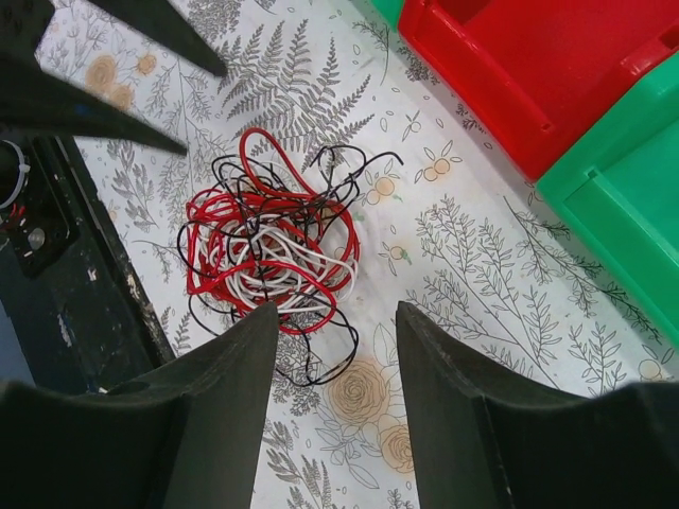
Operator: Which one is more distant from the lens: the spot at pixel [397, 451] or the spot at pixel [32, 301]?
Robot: spot at pixel [32, 301]
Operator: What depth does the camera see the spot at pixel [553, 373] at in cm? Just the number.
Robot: 21.6
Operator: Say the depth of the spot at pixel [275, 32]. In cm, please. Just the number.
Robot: 30.8
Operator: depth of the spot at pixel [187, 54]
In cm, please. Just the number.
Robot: 18.9
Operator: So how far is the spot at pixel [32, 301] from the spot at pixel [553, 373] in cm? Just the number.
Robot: 42.2
